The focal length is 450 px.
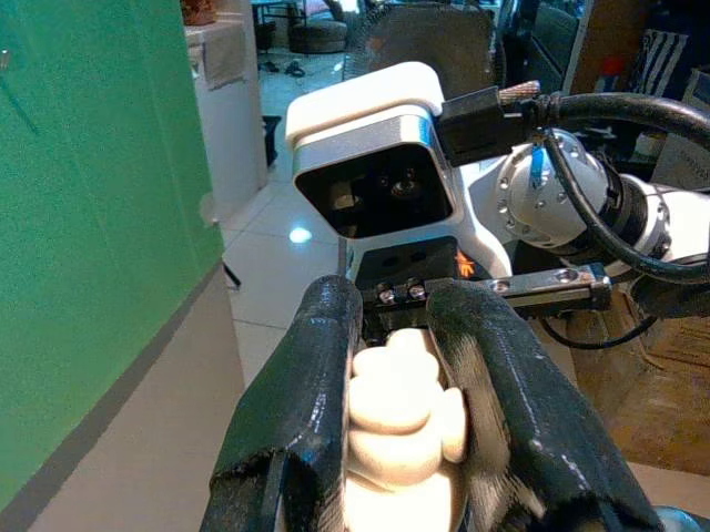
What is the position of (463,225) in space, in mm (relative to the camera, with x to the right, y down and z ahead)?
(35, -13, 152)

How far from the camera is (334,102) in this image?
126 millimetres

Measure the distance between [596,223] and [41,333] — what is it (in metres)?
0.404

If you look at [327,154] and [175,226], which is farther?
[175,226]

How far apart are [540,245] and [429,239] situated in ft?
0.468

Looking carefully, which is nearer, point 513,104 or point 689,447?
point 513,104

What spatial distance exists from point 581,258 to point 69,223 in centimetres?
39.5

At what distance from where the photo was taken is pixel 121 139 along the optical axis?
42.9cm

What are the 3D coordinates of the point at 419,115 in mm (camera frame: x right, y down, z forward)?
(16, -40, 120)

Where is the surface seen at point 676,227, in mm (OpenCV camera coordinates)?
(185, -22, 262)

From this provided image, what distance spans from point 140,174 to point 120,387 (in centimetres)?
22.3

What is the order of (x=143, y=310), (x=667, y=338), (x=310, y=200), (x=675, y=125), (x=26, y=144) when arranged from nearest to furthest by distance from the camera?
(x=675, y=125) → (x=310, y=200) → (x=26, y=144) → (x=143, y=310) → (x=667, y=338)

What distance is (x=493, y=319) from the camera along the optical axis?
0.254 feet

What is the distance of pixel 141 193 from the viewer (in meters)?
0.466

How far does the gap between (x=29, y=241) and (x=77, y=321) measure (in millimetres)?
88

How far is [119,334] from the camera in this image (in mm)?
459

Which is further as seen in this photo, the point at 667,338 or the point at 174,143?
the point at 667,338

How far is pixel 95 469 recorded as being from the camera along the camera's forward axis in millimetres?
462

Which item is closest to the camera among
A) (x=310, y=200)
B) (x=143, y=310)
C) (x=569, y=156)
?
(x=310, y=200)

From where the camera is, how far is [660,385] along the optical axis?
91.3 cm

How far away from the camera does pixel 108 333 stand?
442mm

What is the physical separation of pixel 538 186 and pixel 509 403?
195 mm

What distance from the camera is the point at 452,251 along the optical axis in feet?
0.482
